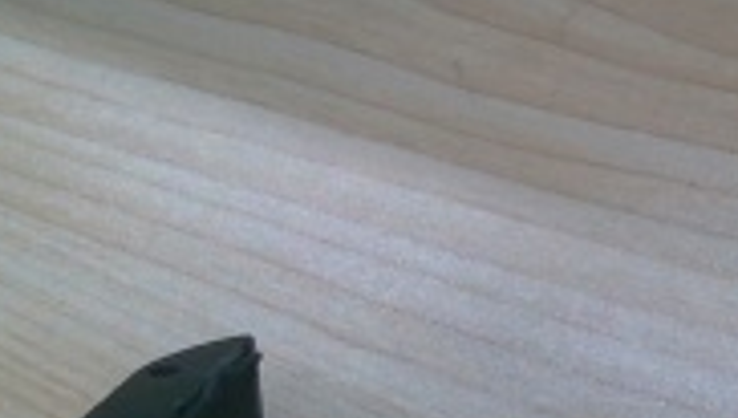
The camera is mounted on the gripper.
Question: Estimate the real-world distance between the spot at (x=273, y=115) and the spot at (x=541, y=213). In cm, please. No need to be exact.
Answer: 4 centimeters.

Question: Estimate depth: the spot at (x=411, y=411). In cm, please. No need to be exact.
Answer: 9 centimeters.

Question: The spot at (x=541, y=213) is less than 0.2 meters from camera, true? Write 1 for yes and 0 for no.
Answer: 1

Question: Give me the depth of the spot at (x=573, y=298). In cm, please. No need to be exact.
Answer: 10 centimeters.

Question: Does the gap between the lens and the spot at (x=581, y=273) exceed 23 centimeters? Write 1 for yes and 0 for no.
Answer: 0

